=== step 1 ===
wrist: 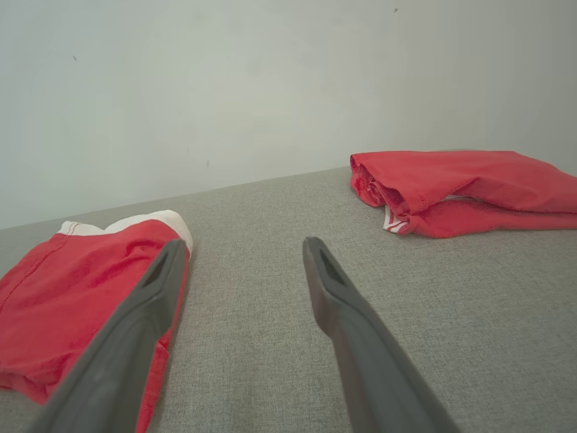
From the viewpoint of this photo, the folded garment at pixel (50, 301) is 20.5 cm away.
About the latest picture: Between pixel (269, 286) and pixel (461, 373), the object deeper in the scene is pixel (269, 286).
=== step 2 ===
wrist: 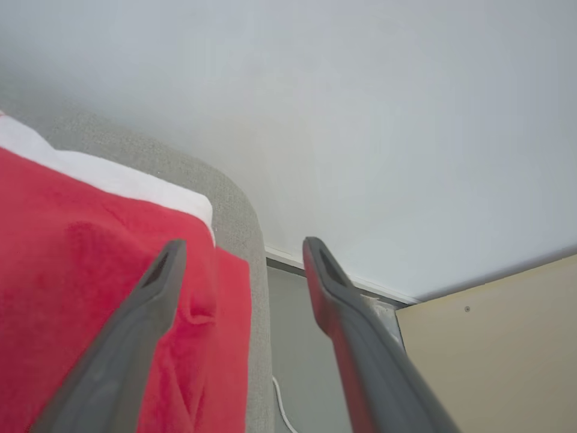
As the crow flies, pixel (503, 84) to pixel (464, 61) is 6.3 cm.
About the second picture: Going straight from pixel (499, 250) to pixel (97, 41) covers 74.9 cm.
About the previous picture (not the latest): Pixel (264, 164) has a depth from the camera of 63.7 cm.
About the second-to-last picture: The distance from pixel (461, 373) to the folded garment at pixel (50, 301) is 29.1 cm.
